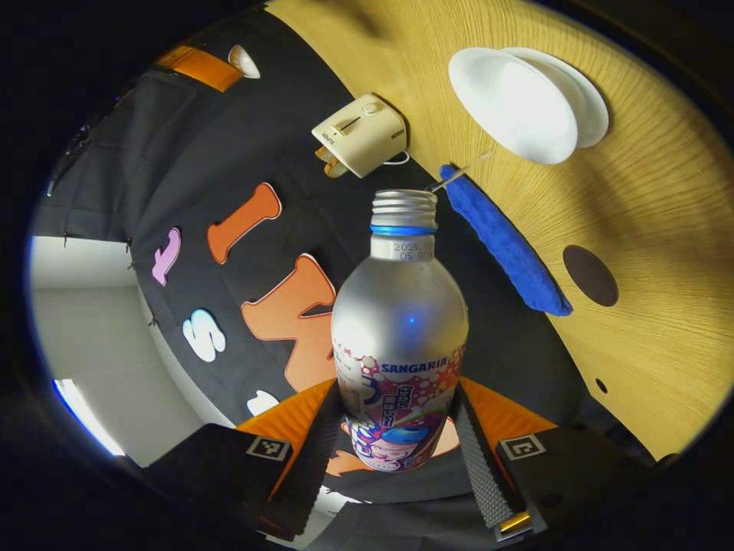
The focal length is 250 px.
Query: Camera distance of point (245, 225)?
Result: 63.6 cm.
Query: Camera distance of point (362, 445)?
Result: 11.2 cm.
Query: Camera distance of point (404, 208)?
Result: 8.9 cm.
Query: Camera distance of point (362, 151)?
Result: 40.9 cm.
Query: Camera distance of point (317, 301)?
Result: 57.7 cm.
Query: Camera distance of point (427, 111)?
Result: 26.9 cm.
